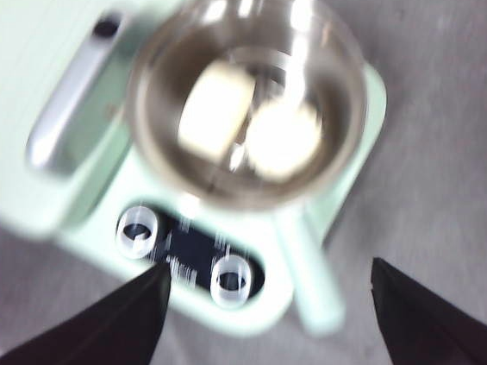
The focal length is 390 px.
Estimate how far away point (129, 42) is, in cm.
27.7
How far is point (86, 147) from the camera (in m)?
0.295
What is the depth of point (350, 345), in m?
0.370
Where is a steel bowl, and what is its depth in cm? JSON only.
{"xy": [160, 90], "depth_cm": 25.1}
